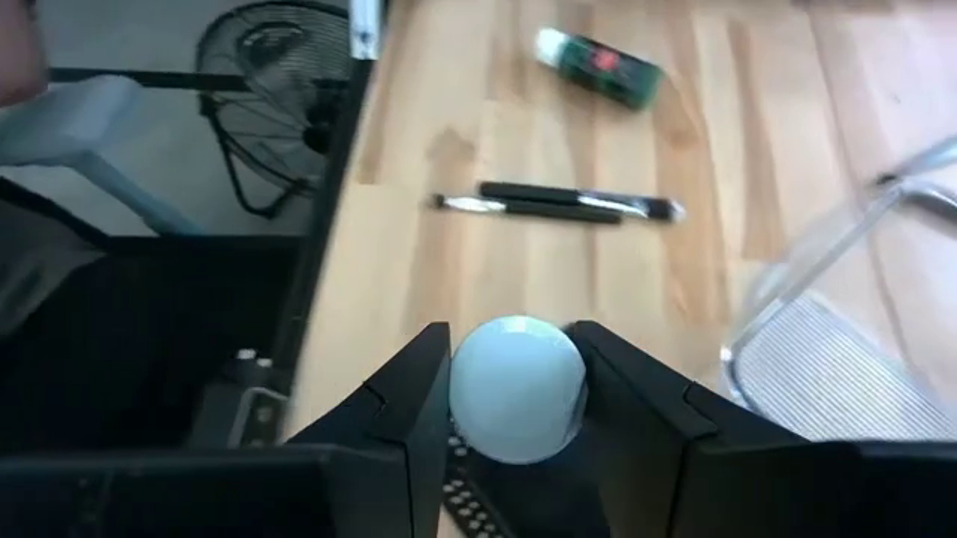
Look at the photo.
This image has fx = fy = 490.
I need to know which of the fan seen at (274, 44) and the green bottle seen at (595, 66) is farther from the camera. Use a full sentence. Of the two, the fan seen at (274, 44) and the green bottle seen at (595, 66), the farther is the fan.
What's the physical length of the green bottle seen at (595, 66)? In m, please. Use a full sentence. In the real world, the longest dimension of the green bottle seen at (595, 66) is about 0.102 metres.
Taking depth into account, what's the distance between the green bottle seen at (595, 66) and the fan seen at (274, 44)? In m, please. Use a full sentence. The green bottle seen at (595, 66) and the fan seen at (274, 44) sit about 0.786 metres from each other.
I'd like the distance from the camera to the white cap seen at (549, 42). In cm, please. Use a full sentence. Relative to the camera, the white cap seen at (549, 42) sits at a depth of 38.7 centimetres.
